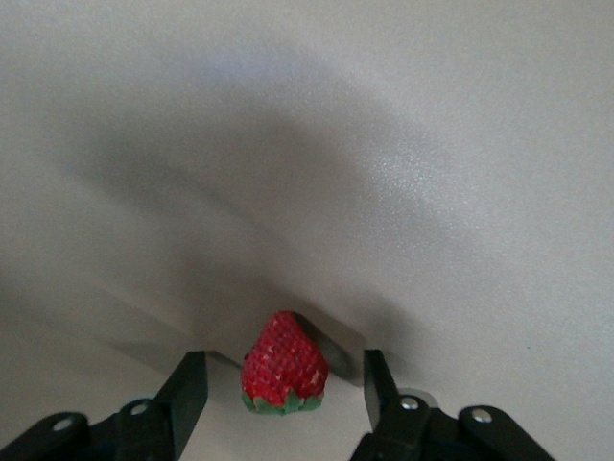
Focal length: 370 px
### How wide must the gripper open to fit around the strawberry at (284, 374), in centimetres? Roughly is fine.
3

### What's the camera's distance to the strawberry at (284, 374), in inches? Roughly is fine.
5

